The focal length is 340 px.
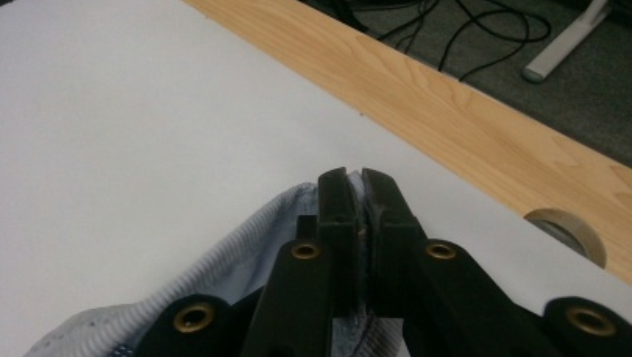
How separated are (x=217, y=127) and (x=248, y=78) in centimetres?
5.5

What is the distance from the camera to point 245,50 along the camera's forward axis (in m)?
0.303

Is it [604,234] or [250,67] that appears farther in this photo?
[250,67]

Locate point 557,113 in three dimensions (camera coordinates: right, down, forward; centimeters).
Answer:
(75.8, -20.5, 104.9)

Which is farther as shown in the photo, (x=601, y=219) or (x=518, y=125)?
(x=518, y=125)

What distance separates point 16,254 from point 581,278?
329mm

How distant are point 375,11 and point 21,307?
1484mm

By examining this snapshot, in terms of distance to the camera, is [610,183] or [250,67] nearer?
[610,183]

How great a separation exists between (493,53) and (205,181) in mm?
1302

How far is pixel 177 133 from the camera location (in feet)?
0.838

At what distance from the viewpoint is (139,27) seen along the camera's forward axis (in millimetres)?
335

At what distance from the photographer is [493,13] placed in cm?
134.4

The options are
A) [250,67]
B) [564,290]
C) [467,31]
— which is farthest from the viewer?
[467,31]

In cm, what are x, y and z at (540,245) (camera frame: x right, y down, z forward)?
(12.8, 3.8, 19.0)

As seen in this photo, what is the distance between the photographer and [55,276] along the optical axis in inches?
7.89

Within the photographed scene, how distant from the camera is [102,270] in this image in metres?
0.200

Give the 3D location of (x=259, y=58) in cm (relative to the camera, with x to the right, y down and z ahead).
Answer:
(-4.9, -10.5, 29.6)

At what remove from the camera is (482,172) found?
0.242 m

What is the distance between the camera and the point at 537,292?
0.176m

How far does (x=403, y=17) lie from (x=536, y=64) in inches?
20.73

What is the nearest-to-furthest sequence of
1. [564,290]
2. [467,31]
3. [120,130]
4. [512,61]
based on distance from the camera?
[564,290] < [120,130] < [512,61] < [467,31]

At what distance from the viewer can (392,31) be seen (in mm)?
1323
